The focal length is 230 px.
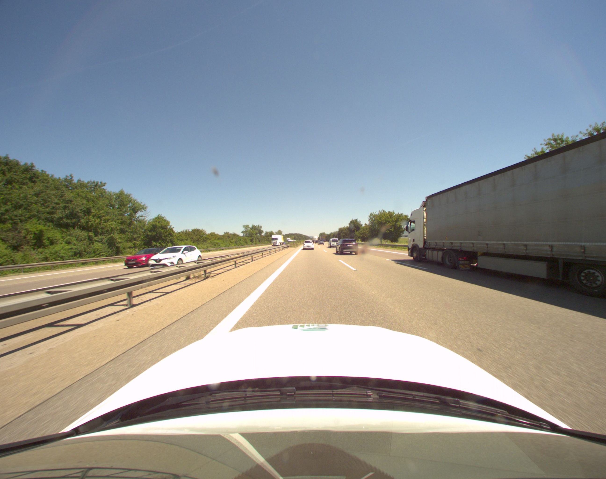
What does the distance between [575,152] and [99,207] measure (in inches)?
1718

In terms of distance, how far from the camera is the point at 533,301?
17.9 ft

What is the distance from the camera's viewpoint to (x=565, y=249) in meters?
6.35

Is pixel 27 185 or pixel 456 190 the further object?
pixel 27 185

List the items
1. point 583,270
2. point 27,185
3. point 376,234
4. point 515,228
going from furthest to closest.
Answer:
point 376,234 > point 27,185 > point 515,228 > point 583,270

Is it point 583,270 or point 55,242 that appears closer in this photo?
point 583,270

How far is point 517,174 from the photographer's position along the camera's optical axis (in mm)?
7771

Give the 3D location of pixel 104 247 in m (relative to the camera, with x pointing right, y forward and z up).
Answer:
(-25.15, 28.15, -1.18)

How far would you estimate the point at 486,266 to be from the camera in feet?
32.9

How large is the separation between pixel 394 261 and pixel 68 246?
32.9 metres

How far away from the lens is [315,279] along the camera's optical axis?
28.8ft

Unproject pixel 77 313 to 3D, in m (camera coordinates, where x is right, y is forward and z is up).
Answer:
(-5.15, 5.09, -1.66)

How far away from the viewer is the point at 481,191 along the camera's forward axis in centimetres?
942

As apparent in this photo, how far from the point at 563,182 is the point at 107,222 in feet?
131

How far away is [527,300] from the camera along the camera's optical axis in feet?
18.0

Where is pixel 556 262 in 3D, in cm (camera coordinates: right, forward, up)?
(735, 669, -72)

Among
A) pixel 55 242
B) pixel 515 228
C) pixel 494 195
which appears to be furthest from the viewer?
pixel 55 242

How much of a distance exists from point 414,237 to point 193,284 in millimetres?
13709

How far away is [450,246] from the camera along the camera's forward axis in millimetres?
11484

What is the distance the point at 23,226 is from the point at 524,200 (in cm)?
3637

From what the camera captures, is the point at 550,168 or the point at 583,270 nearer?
the point at 583,270

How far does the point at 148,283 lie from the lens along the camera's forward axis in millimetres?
5660

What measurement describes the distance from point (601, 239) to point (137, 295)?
1231 cm
